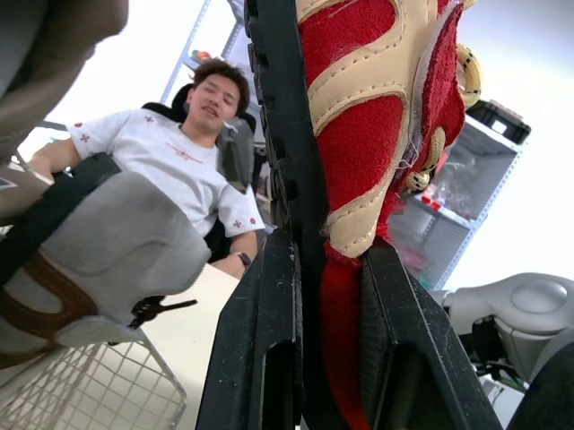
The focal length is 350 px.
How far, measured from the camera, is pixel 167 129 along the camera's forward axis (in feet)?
3.790

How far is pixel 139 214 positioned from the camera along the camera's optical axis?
14.6 centimetres

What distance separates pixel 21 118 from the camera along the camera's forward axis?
0.158 metres

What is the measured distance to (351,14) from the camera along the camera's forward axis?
85 millimetres

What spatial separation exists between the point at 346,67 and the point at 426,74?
0.018 meters

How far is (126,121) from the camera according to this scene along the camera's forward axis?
43.93 inches

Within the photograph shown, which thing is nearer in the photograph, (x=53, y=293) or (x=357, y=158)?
(x=357, y=158)

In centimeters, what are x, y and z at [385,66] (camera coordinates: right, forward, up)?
(2.1, 7.9, 3.3)

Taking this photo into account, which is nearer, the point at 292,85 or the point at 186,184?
the point at 292,85

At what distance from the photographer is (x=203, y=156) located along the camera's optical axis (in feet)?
3.919

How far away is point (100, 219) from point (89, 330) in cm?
4.7

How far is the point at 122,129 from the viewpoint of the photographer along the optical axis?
43.25 inches

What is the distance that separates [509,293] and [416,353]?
28.8 centimetres

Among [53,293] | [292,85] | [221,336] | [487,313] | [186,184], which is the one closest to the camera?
[221,336]

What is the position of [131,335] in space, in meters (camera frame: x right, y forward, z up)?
(-0.075, 0.164, -0.058)

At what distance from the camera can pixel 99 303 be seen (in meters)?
0.137

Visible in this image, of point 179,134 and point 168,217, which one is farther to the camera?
point 179,134

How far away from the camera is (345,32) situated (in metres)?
0.084

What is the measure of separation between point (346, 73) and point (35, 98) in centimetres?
15.3

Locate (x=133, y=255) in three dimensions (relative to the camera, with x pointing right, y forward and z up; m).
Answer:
(-0.063, 0.142, -0.018)

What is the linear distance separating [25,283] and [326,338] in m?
0.119

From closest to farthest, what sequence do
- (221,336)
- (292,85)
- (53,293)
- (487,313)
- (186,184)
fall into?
(221,336) < (292,85) < (53,293) < (487,313) < (186,184)
